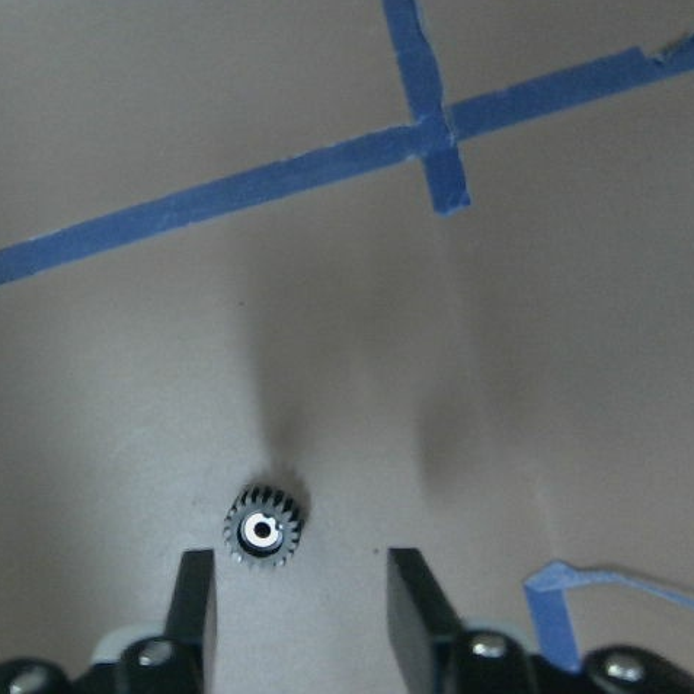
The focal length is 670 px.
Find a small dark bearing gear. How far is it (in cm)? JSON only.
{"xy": [265, 518], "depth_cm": 19.1}
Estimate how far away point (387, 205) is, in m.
0.184
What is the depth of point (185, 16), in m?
0.187
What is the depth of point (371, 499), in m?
0.191
